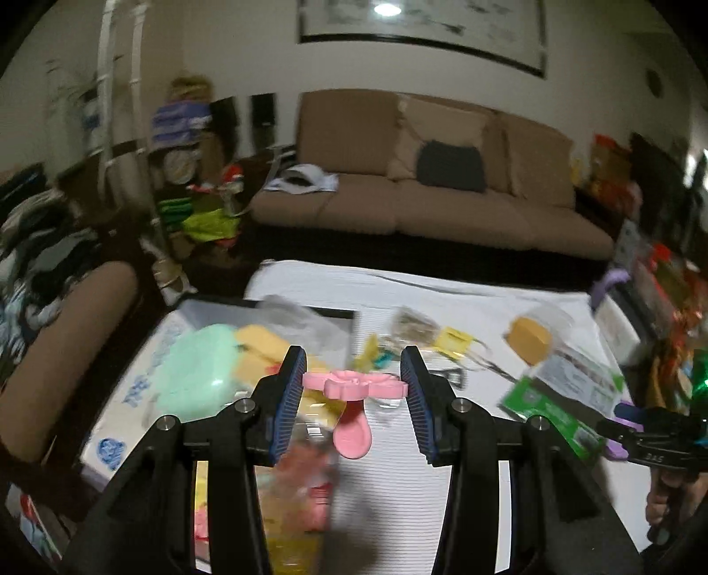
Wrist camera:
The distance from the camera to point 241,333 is 266 mm.
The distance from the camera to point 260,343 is 258 mm.
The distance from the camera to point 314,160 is 1469 mm.
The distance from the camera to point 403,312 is 479 mm.
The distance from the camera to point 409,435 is 333 mm.
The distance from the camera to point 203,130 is 1305 mm.
